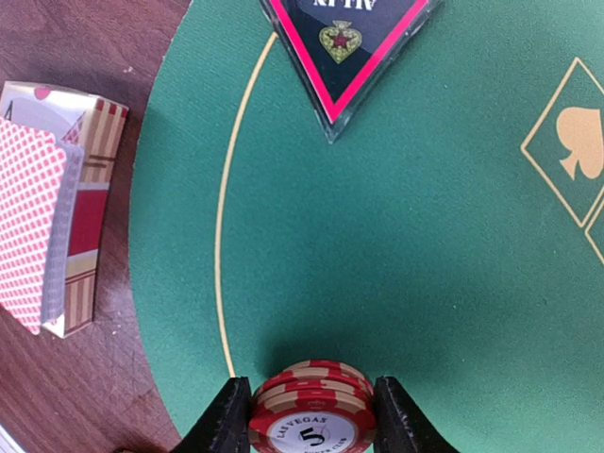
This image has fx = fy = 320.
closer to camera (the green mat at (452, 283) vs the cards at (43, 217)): cards
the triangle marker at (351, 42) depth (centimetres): 8
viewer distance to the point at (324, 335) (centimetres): 10
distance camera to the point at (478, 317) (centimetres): 10
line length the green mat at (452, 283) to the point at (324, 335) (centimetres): 5
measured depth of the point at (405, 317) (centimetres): 10
